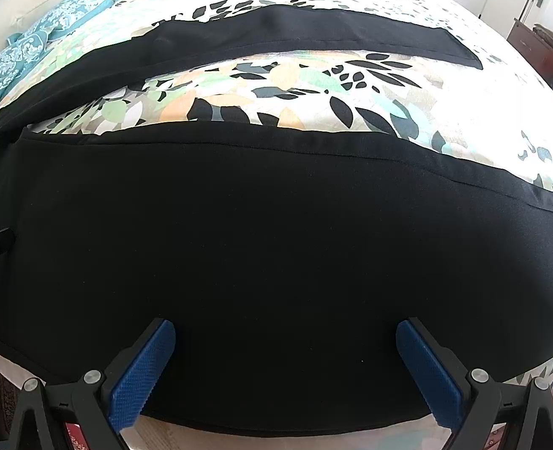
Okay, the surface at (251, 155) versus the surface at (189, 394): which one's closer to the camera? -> The surface at (189, 394).
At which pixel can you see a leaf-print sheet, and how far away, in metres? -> (280, 89), 0.196 meters
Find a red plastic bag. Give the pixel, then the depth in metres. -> Not in this picture.
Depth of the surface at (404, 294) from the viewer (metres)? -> 0.115 meters.
